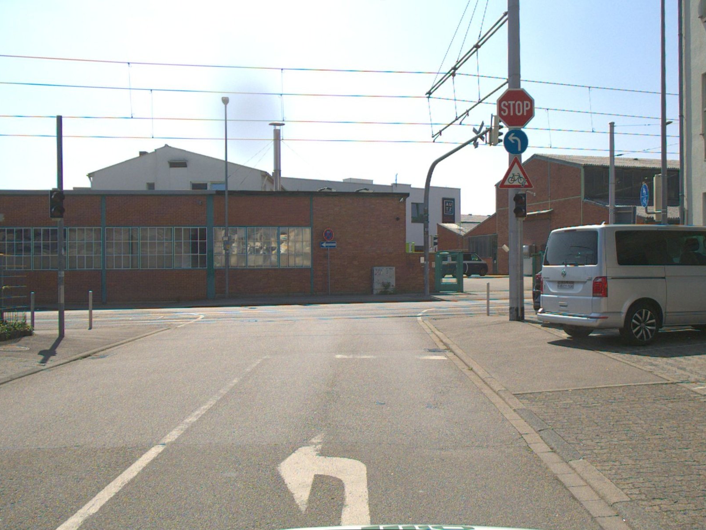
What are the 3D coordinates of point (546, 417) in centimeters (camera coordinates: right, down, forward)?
(191, 144, 698)

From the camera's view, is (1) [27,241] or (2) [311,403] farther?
(1) [27,241]

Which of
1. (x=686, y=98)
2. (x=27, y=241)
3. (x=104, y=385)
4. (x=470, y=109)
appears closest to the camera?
(x=104, y=385)

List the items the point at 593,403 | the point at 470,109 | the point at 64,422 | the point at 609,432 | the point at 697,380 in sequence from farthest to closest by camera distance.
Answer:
the point at 470,109
the point at 697,380
the point at 593,403
the point at 64,422
the point at 609,432

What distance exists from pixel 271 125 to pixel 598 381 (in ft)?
100

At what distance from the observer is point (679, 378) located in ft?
27.3

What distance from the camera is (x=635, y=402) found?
7490 mm

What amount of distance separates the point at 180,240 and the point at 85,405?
1125 inches

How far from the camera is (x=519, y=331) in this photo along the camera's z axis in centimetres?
1461

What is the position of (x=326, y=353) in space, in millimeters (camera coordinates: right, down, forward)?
(-450, 1467, 12347)

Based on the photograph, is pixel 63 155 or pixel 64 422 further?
pixel 63 155

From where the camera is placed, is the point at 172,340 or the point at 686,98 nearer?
the point at 172,340

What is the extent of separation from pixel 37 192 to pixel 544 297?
1159 inches

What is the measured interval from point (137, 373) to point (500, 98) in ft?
34.6

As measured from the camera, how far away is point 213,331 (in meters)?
17.3

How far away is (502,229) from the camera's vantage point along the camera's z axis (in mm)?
58561

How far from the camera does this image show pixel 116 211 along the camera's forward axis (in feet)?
116

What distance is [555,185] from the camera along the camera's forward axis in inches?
2010

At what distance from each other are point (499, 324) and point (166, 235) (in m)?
23.4

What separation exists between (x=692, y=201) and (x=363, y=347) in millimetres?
9974

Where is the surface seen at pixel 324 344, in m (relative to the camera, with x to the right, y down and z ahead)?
(-0.56, 1.47, 13.84)

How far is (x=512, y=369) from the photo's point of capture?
1003 cm

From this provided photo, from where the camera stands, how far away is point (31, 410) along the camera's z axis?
25.6 ft
